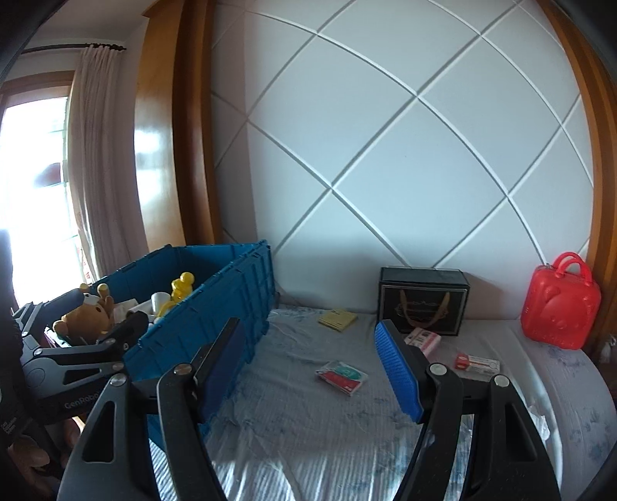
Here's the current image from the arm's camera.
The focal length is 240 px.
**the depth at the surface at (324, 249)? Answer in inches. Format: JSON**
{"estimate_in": 32.7}

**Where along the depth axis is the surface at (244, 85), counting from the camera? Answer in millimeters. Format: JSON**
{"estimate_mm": 701}

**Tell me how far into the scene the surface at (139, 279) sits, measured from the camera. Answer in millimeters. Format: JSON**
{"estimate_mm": 610}

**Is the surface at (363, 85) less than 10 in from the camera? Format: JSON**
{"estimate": false}

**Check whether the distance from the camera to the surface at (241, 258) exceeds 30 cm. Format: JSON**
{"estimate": true}

